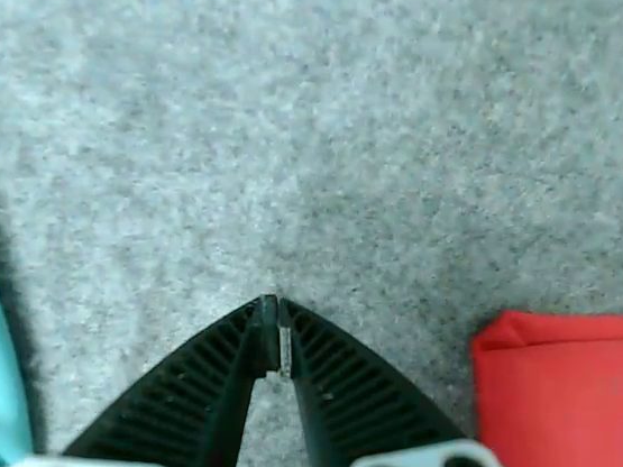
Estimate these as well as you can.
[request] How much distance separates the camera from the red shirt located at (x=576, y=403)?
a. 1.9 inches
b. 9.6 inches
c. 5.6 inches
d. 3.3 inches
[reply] c.
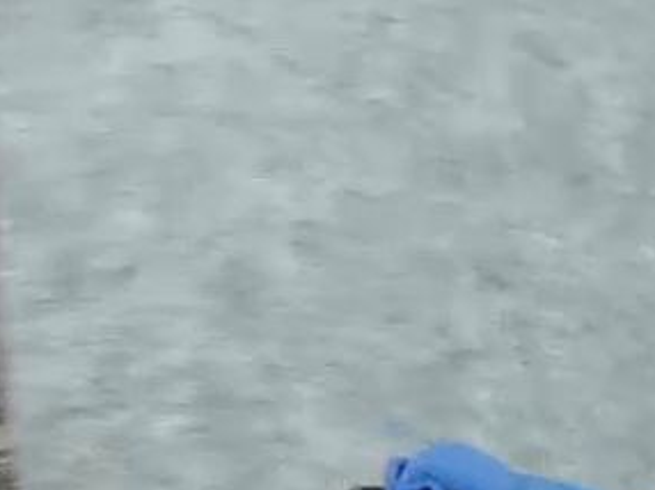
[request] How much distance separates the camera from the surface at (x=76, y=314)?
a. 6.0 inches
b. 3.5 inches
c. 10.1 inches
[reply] c.
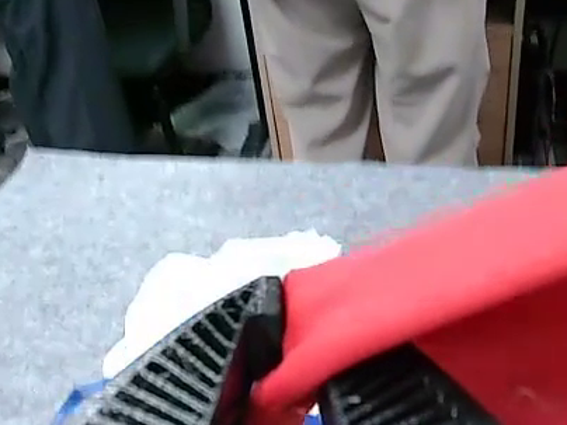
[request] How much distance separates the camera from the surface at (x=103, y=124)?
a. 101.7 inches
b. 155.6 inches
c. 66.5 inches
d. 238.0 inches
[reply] c.
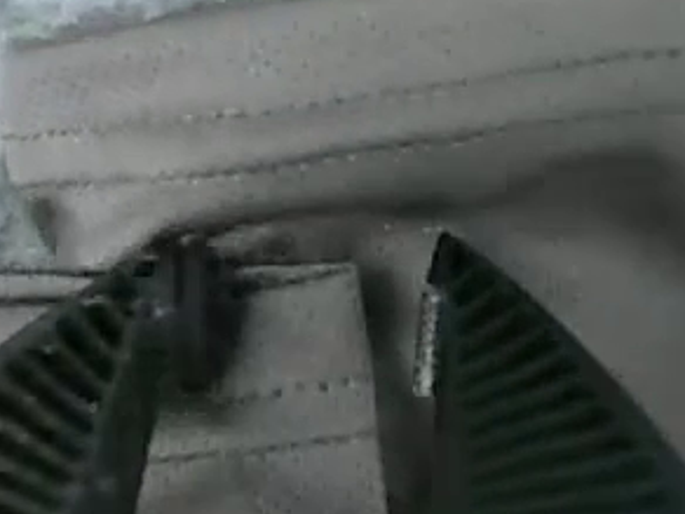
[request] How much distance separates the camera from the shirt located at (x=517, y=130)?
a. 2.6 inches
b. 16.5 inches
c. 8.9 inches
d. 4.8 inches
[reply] d.
